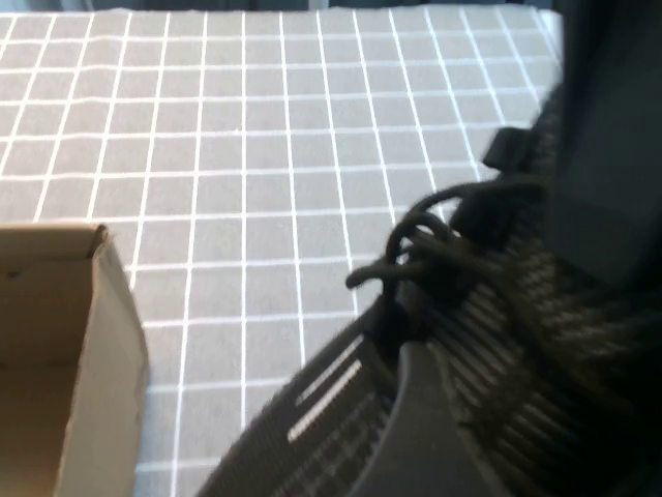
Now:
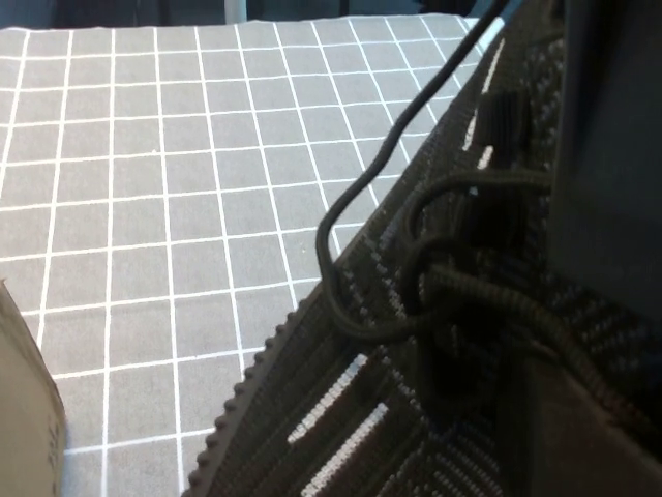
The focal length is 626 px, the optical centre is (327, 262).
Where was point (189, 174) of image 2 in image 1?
[266, 153]
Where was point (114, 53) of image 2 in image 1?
[205, 36]
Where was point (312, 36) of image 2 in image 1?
[389, 24]
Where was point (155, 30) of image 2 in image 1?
[243, 15]
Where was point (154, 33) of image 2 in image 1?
[242, 18]
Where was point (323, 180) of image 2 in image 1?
[387, 165]
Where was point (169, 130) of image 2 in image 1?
[250, 112]
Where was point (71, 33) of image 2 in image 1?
[168, 16]
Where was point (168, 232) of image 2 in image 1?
[244, 205]
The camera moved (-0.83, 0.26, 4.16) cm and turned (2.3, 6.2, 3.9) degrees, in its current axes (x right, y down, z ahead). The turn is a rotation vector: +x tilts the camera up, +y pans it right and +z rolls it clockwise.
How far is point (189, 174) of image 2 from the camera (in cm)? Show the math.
In image 1: (266, 153)
Lens distortion: small
Without the rotation = (266, 153) rotated by (-2.3, -6.2, -3.9) degrees = (191, 184)
Parallax in y = 184 - 174 = 10 px
Pixels from centre = 184 - 262 = -78 px
Depth = (focal length × move down - pixels from centre × move ahead) / parallax = (626 × 0.26 - (-78) × 4.16) / 10 = (162.76 - (-324.48)) / 10 = 487.24 / 10 = 48.7 cm
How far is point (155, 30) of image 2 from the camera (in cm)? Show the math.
In image 1: (243, 15)
Lens distortion: small
Without the rotation = (243, 15) rotated by (-2.3, -6.2, -3.9) degrees = (159, 47)
Parallax in y = 47 - 30 = 17 px
Pixels from centre = 47 - 262 = -215 px
Depth = (focal length × move down - pixels from centre × move ahead) / parallax = (626 × 0.26 - (-215) × 4.16) / 17 = (162.76 - (-894.4)) / 17 = 1057.16 / 17 = 62.2 cm
